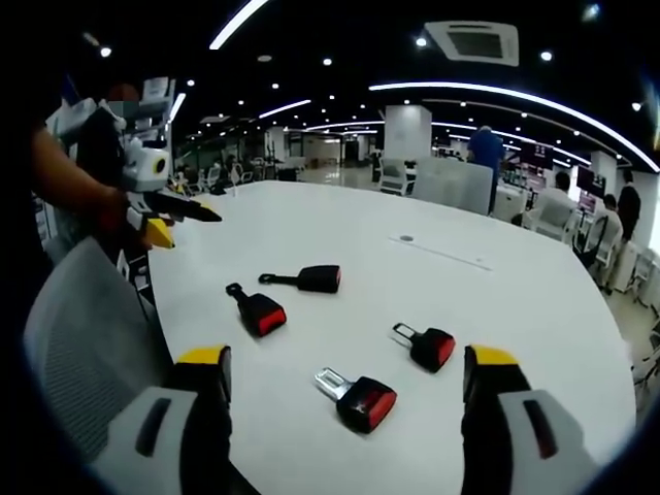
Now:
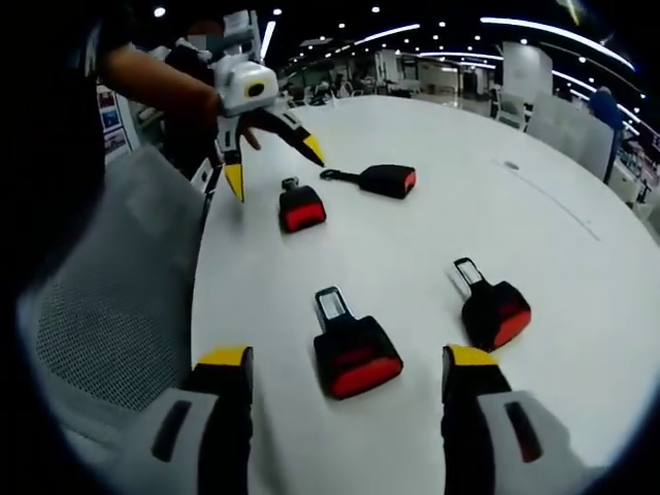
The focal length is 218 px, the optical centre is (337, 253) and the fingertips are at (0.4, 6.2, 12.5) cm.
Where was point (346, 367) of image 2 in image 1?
[367, 409]
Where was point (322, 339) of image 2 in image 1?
[343, 400]
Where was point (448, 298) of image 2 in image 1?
[397, 351]
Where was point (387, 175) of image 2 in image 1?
[320, 276]
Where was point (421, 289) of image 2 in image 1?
[377, 351]
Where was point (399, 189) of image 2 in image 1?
[332, 285]
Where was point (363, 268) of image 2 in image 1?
[332, 350]
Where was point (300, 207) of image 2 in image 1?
[267, 315]
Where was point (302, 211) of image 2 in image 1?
[269, 318]
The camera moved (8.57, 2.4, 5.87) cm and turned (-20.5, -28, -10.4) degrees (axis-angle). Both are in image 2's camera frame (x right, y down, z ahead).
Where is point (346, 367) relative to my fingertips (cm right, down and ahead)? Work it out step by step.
Same point in image 1: (367, 409)
Lens distortion: noticeable, but triangulation still works here
Without the rotation = (367, 409) rotated by (20.5, 28, 10.4) degrees = (452, 338)
Parallax in x = 452 - 346 = 106 px
Pixels from centre = 452 - 337 = 115 px
Depth = (focal length * move right - pixels from centre * move ahead) / parallax = (218 * 8.57 - 115 * 5.87) / 106 = (1868.26 - 675.05) / 106 = 1193.21 / 106 = 11.3 cm
Right of the camera: about 0.5 cm
Down from the camera: about 6.6 cm
Offset = (right, down, depth) - fingertips = (0.5, 6.6, 11.3) - (0.4, 6.2, 12.5) = (0.1, 0.4, -1.2) cm
If I closed now, would that point be between the fingertips? yes
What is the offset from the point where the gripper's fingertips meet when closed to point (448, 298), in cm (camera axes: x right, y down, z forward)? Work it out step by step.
Same point in image 1: (397, 351)
Lens distortion: too large to triangulate
Depth by eye: about 16.5 cm
Right of the camera: about 9.4 cm
Down from the camera: about 3.8 cm
Offset = (right, down, depth) - fingertips = (9.4, 3.8, 16.5) - (0.4, 6.2, 12.5) = (9.0, -2.4, 4.0) cm
If I closed now, would that point be between the fingertips? no
